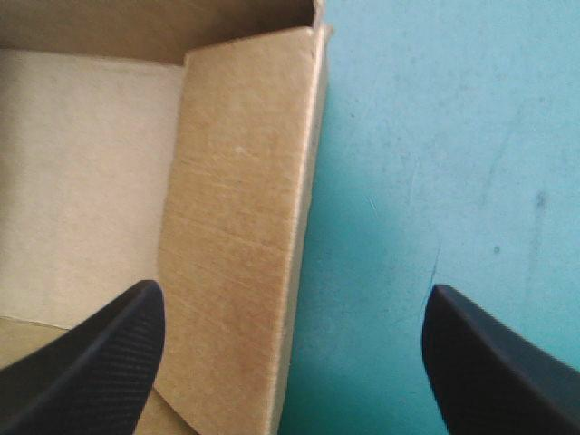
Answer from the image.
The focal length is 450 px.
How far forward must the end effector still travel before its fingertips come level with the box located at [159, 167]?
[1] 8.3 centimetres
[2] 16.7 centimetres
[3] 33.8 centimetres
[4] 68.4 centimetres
2
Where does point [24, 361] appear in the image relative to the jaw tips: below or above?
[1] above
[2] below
2
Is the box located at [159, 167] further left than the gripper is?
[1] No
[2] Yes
2
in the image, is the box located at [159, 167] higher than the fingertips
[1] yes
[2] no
1
